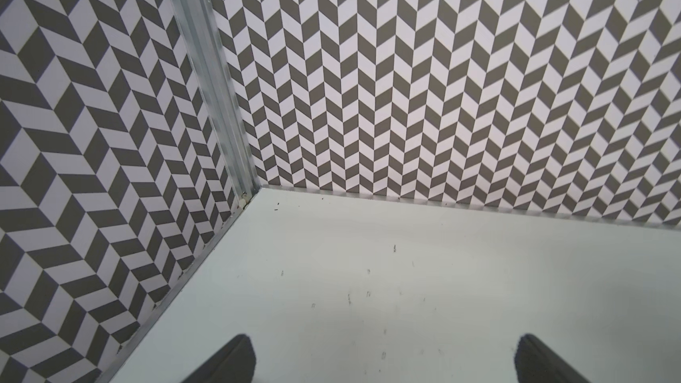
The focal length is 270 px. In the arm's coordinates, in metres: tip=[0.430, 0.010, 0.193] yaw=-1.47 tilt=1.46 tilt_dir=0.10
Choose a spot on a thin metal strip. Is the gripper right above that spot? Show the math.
Thin metal strip: at (188, 20)
Spot straight below the gripper: below the picture
Offset right in the picture ≈ -0.236 m
Offset up in the picture ≈ 0.351 m
Picture right, in the arm's axes = (cos(yaw), sin(yaw)) = (cos(-1.47), sin(-1.47)) = (0.101, -0.995)
Picture up, in the arm's axes = (-sin(yaw), cos(yaw)) = (0.995, 0.101)
Move = offset right × picture right + offset up × picture up = -0.236 × (0.101, -0.995) + 0.351 × (0.995, 0.101) = (0.325, 0.270) m
New position = tip + move = (0.430, 0.010) + (0.325, 0.270) = (0.755, 0.280) m
Length of the move = √(0.325² + 0.270²) = 0.423 m
Lined up (within 0.02 m)? 0.423 ≥ 0.02, so no
